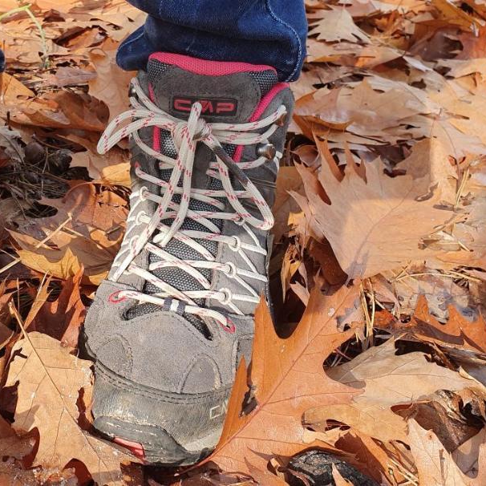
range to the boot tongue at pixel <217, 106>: 0.510 meters
